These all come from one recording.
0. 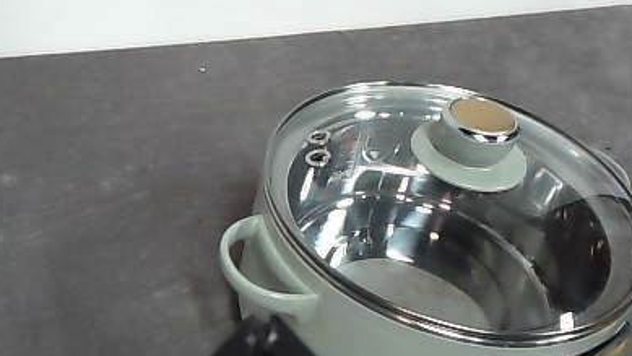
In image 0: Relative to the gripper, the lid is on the right.
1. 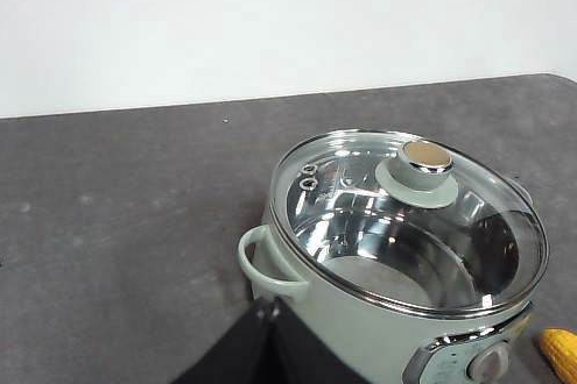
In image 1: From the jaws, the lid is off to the right as seen in the photo.
